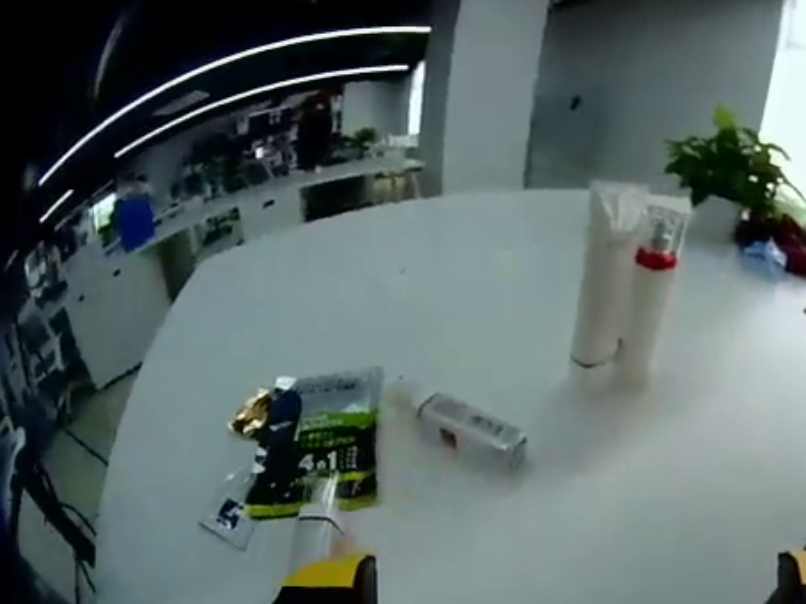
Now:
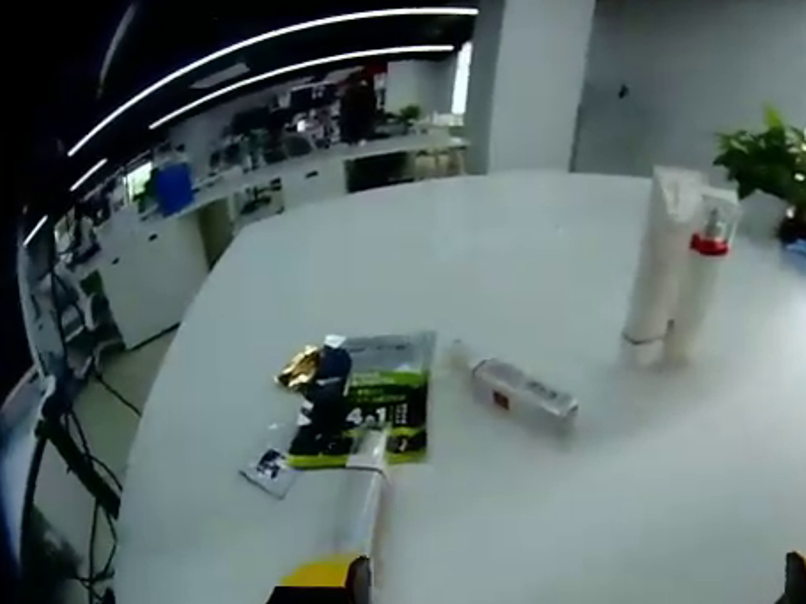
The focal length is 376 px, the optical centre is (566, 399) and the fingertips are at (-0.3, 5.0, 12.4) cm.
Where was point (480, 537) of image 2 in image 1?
[435, 581]
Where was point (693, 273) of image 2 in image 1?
[641, 289]
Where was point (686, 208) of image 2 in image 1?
[628, 221]
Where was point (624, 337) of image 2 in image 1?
[573, 360]
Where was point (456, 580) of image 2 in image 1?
out of view
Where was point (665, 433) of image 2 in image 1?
[620, 458]
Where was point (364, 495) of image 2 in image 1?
[315, 545]
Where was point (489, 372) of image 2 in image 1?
[435, 410]
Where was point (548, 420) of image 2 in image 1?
[496, 456]
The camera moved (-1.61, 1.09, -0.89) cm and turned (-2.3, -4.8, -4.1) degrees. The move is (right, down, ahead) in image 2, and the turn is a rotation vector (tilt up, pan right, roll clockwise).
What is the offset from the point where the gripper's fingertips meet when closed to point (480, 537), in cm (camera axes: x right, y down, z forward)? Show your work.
Same point in image 1: (435, 581)
Lens distortion: too large to triangulate
Depth ≈ 21.5 cm
Right of the camera ≈ -5.3 cm
Down from the camera ≈ 8.5 cm
Offset = (right, down, depth) - fingertips = (-5.3, 8.5, 21.5) - (-0.3, 5.0, 12.4) = (-5.0, 3.5, 9.1) cm
Would closing now pinch that exact spot? no
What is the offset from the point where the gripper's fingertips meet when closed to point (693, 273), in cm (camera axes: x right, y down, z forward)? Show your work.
Same point in image 1: (641, 289)
Lens distortion: too large to triangulate
Depth ≈ 30.1 cm
Right of the camera ≈ 11.0 cm
Down from the camera ≈ -10.9 cm
Offset = (right, down, depth) - fingertips = (11.0, -10.9, 30.1) - (-0.3, 5.0, 12.4) = (11.3, -15.9, 17.7) cm
Would closing now pinch that exact spot? no
